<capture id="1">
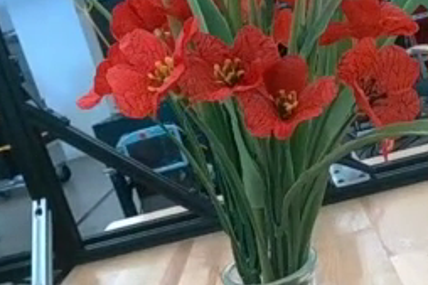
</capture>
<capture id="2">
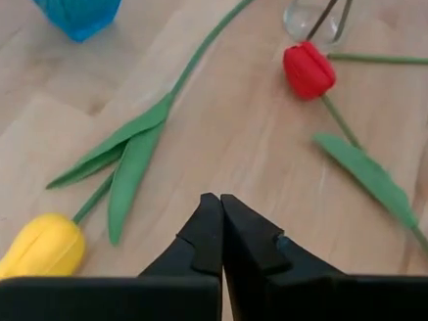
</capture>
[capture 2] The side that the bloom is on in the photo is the right.
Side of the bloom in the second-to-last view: right.
